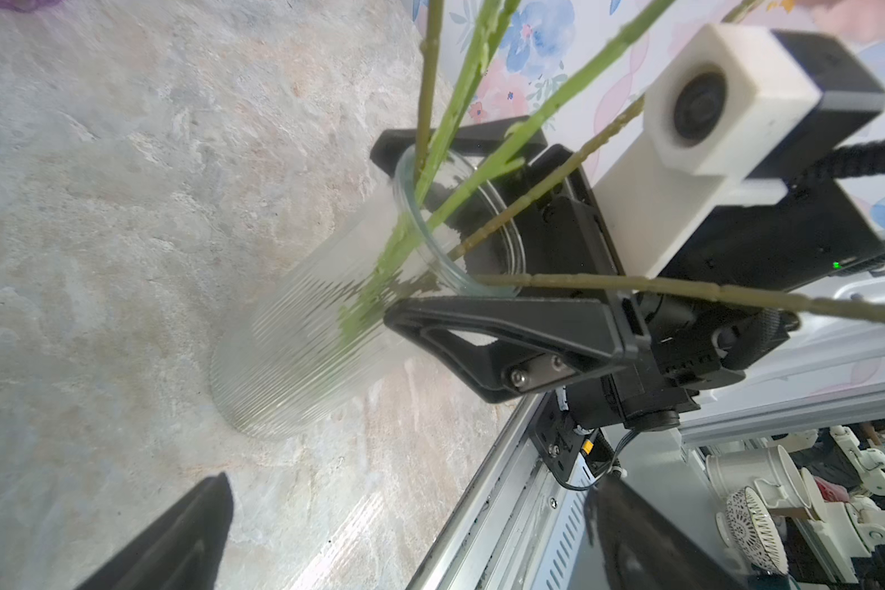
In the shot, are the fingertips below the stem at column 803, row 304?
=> yes
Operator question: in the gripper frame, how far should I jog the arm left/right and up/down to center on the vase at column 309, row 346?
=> 4.9 cm to the left / 2.6 cm down
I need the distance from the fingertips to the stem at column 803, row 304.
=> 13.0 cm
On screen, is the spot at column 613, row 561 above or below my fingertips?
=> below
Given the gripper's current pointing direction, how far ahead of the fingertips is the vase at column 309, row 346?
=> 9.6 cm
